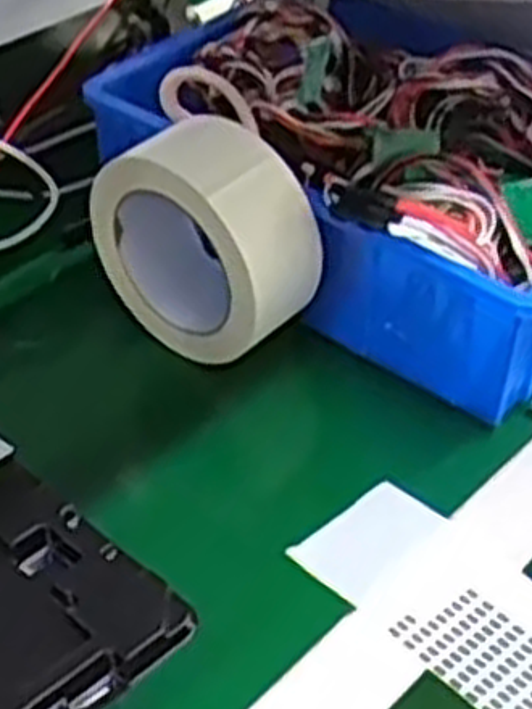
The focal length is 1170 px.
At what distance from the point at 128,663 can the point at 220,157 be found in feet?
0.848

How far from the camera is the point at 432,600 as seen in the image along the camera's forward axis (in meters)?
0.489

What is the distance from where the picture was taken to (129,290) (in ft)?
2.035

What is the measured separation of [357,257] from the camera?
1.865 feet

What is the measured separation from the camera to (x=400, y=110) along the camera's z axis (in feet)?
2.150

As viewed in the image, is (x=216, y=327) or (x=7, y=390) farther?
(x=7, y=390)

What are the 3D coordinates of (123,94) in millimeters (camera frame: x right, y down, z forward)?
(-78, -141, 652)

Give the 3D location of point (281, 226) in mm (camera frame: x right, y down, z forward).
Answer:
(7, -60, 563)

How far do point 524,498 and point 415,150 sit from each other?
18.5 cm

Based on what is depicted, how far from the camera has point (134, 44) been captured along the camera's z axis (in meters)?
0.753

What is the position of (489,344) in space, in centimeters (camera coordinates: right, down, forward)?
(10.5, -0.4, 55.2)

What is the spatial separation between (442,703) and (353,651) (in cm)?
4.3

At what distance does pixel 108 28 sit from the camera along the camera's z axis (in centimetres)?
77.2

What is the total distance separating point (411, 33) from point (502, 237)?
174 millimetres

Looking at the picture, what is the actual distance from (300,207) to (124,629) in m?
0.253

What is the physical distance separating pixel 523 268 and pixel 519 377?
54 millimetres

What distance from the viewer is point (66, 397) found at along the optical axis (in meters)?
0.706

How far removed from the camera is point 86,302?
682 mm

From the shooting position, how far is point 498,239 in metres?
0.566
